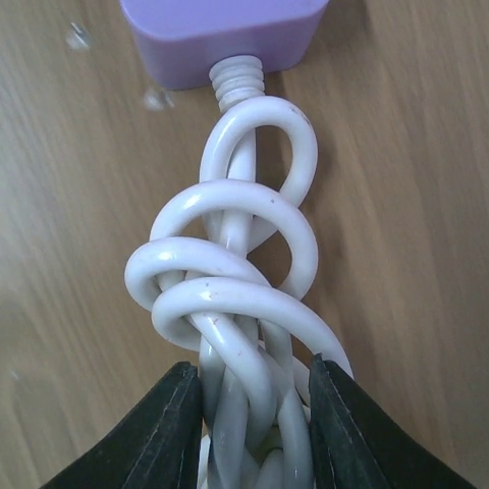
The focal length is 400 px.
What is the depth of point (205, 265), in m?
0.086
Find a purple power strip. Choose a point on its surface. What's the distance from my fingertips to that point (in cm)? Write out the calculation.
Where the fingertips would meet: at (256, 383), depth ≈ 9.6 cm
Purple power strip: at (222, 25), depth ≈ 8.6 cm
Forward = object depth − fingertip depth = 8.6 − 9.6 = -1.0 cm
Right of the fingertips ≈ -0.7 cm
Down from the fingertips ≈ -8.1 cm
Distance = √(forward² + right² + down²) = √((-1.0)² + (-0.7)² + (-8.1)²) = 8.2 cm
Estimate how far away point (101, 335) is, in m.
0.117
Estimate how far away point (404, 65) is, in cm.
12.2
